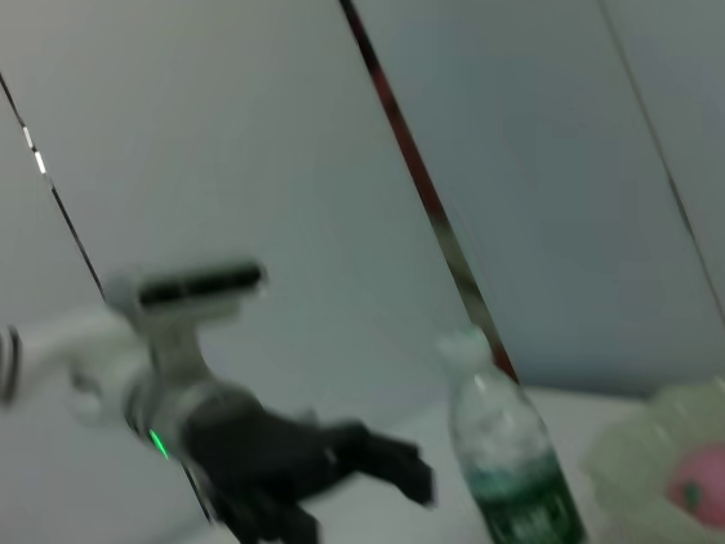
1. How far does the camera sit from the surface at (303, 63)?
about 96.0 centimeters
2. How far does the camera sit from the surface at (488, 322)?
about 103.4 centimeters
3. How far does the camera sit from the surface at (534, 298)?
about 90.0 centimeters
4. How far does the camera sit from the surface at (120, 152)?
about 87.5 centimeters
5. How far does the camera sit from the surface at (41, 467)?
about 82.9 centimeters
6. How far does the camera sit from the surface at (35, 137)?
about 84.2 centimeters
